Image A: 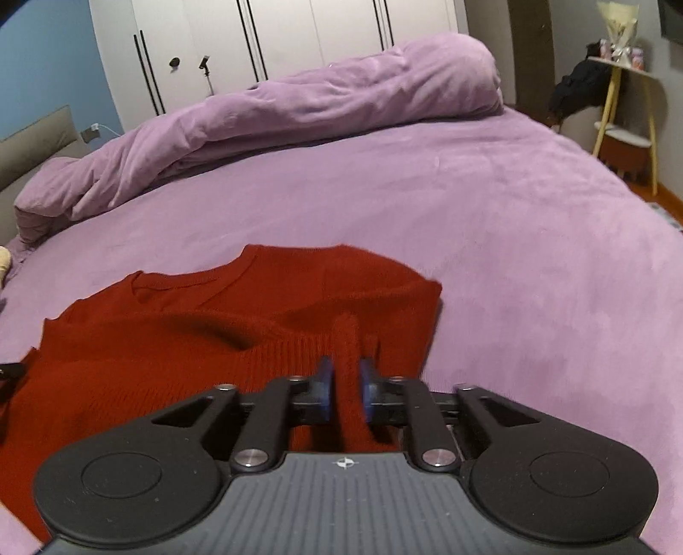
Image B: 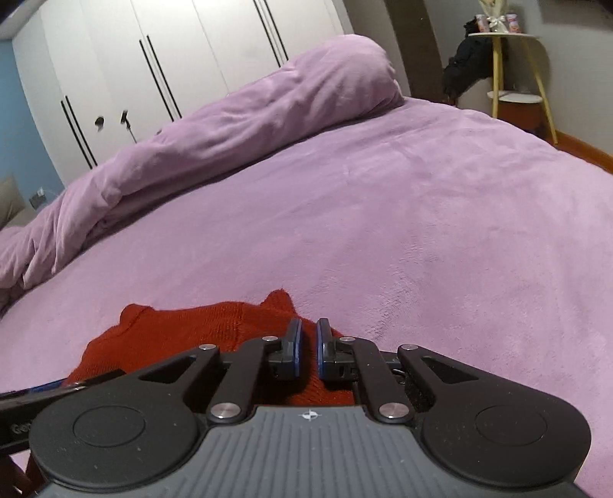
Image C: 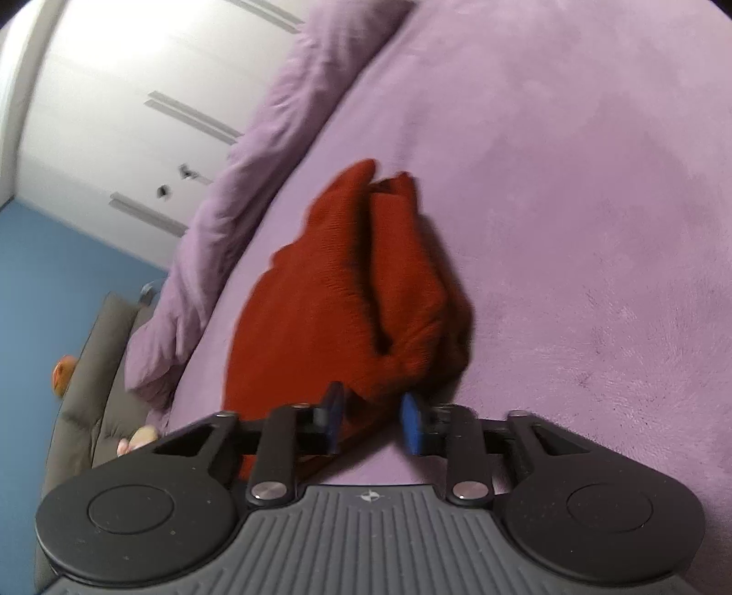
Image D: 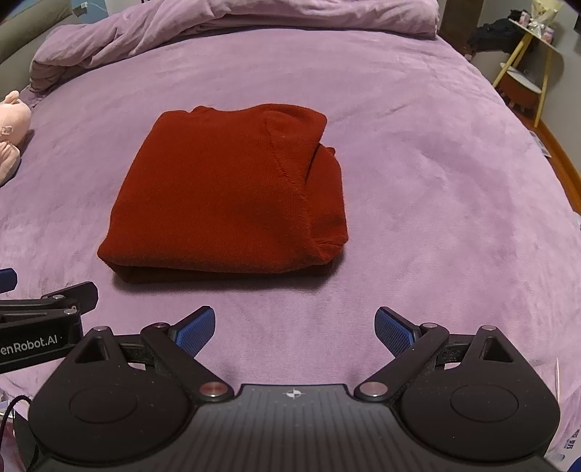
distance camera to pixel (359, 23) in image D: 23.6 in.
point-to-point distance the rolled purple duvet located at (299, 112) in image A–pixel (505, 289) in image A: 22.0 in.
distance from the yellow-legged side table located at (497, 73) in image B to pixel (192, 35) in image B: 72.3 in.
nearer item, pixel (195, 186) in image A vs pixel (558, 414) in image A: Pixel (558, 414) in image A.
